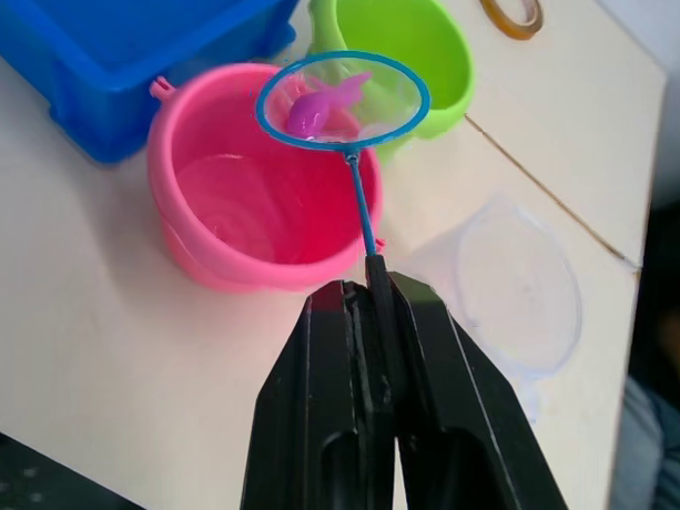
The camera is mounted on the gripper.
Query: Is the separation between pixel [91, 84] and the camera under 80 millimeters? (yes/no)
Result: no
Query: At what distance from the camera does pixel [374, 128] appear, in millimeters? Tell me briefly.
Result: From the lens, pixel [374, 128] is about 191 millimeters away.
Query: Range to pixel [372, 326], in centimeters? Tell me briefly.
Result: The z-distance from the camera to pixel [372, 326] is 7.5 centimeters.
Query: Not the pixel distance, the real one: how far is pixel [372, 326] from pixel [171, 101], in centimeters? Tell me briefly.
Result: Measured point to point, pixel [372, 326] and pixel [171, 101] are 17.9 centimeters apart.
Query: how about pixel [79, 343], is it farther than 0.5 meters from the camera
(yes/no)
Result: no
